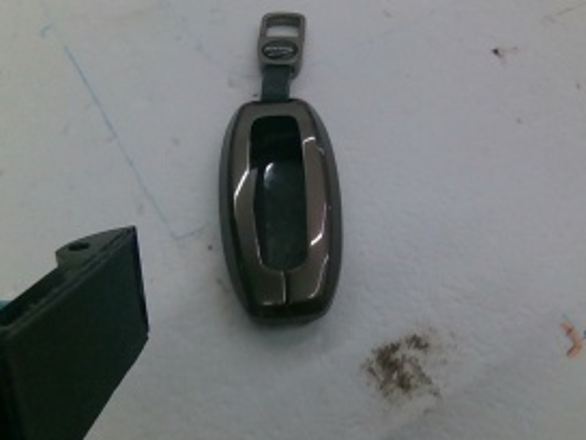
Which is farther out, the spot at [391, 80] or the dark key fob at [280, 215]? The spot at [391, 80]
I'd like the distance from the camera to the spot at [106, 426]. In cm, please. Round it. 14 centimetres
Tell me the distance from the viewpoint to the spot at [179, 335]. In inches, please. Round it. 6 inches
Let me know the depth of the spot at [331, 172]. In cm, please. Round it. 16 centimetres
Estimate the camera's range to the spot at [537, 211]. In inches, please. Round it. 7 inches
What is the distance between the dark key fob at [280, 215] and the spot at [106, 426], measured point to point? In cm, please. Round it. 8 centimetres
